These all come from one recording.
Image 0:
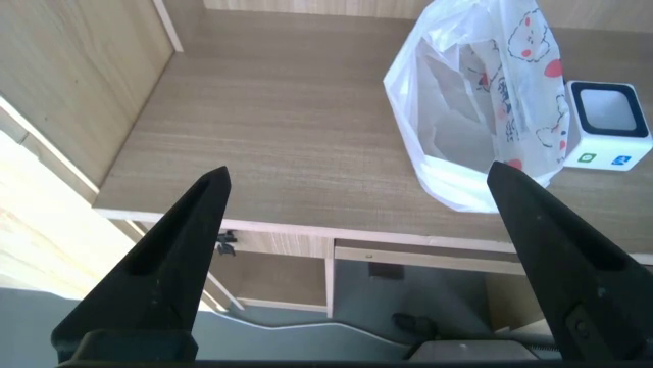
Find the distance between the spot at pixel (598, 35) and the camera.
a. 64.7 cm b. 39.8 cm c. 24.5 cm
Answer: a
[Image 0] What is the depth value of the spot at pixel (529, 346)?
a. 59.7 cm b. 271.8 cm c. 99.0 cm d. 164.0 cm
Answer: c
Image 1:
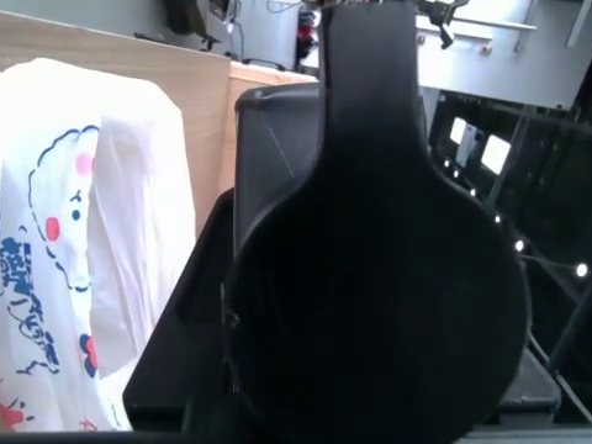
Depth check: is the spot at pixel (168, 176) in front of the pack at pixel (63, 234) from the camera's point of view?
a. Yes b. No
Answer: b
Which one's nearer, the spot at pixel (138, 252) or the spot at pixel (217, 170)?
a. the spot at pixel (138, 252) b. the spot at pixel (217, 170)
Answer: a
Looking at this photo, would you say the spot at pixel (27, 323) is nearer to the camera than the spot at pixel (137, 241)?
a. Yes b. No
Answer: a
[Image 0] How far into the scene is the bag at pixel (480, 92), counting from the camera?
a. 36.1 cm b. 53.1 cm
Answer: b
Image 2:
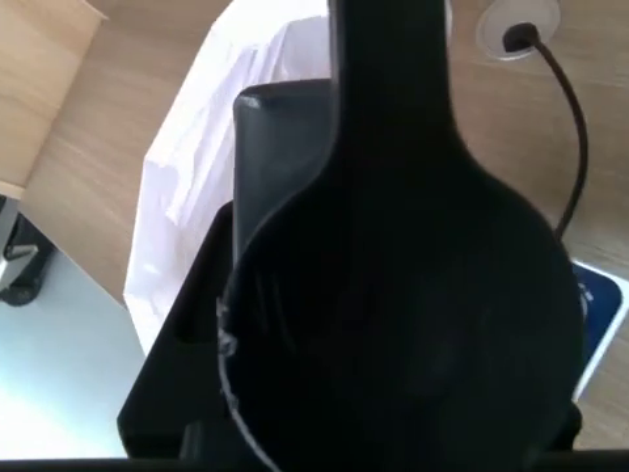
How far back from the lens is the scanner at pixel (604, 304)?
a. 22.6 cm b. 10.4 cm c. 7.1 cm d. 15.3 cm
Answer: a
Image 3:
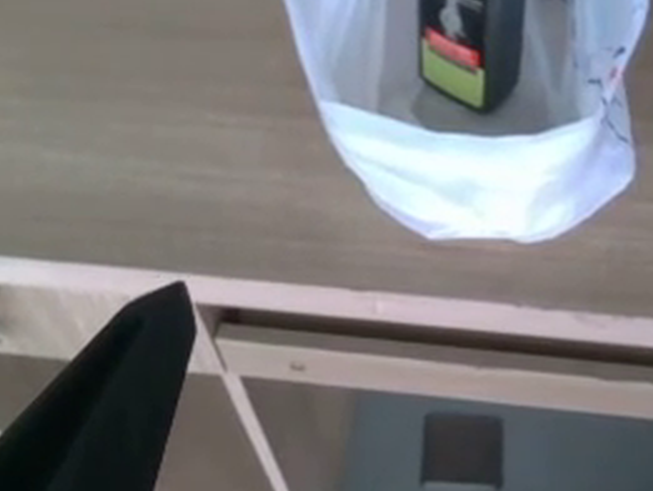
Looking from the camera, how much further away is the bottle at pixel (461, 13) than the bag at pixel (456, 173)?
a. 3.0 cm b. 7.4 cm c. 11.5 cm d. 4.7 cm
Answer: b
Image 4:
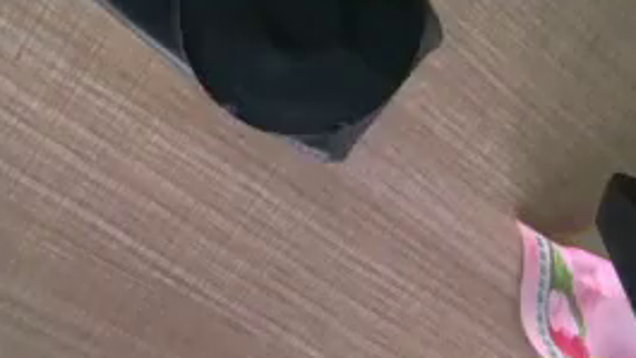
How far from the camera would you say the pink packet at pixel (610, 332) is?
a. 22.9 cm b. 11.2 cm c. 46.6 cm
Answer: a
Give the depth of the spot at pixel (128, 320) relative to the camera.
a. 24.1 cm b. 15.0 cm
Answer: a
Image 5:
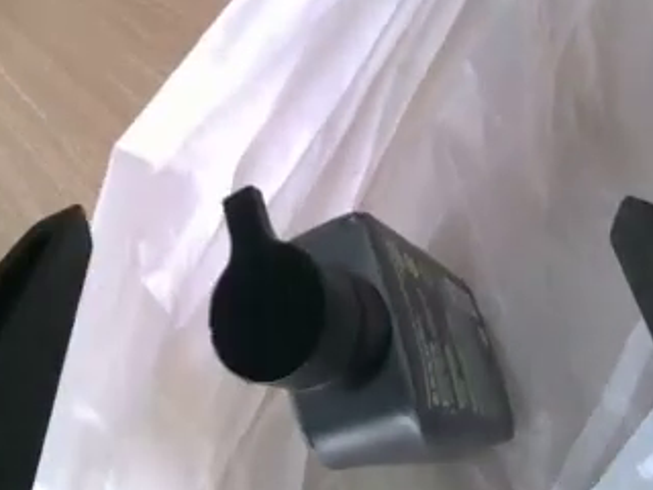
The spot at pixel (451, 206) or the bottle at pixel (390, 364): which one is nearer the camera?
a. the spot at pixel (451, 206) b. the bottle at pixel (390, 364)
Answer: b
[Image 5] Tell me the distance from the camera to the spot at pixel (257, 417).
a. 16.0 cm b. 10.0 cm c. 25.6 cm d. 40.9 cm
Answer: c
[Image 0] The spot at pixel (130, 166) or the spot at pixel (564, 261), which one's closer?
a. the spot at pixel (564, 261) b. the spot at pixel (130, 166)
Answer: a
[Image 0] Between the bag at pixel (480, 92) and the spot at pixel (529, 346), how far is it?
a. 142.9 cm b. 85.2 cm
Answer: b
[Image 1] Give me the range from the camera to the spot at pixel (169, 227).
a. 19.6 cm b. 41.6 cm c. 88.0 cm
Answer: b
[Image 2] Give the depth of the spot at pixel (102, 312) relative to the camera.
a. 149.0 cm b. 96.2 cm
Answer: a
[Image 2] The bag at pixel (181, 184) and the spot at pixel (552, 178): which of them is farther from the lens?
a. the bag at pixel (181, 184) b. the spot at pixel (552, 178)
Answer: a
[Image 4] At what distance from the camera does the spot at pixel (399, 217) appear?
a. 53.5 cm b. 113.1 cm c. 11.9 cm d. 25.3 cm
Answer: d
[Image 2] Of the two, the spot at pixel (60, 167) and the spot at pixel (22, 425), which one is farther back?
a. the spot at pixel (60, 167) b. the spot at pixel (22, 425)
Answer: b
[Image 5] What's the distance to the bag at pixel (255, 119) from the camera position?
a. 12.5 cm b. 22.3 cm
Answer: b
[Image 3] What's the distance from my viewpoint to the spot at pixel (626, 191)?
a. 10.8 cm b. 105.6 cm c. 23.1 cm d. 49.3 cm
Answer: d
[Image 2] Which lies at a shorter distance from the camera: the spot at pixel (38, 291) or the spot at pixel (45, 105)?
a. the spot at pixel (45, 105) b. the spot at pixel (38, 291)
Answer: a
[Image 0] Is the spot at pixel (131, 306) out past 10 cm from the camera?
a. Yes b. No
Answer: b
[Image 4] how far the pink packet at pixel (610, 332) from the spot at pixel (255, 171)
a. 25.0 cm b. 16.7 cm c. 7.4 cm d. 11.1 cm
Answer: d
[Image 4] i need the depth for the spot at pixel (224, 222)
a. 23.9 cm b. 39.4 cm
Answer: a
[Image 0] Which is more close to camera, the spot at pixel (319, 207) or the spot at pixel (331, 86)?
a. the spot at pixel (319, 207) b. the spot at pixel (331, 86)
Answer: a
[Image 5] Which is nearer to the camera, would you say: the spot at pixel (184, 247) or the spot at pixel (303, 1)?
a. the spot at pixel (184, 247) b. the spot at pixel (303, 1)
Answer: b
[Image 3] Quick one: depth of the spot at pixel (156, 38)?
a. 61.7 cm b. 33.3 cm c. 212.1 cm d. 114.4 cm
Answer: a
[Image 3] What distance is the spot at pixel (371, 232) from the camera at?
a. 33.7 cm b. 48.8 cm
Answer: b
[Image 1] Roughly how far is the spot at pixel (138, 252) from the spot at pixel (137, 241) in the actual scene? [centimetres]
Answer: 1.2 cm.
